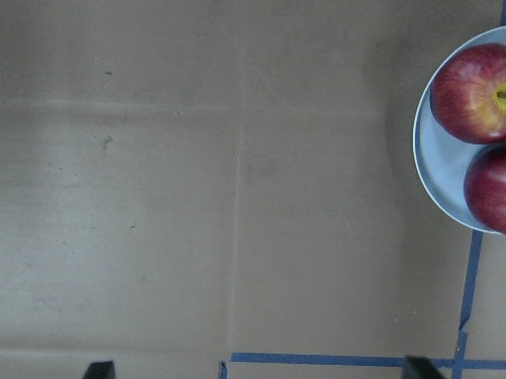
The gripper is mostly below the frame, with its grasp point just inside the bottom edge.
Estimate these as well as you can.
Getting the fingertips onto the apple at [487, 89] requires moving 0.19 m right, 0.12 m up and 0.21 m forward.
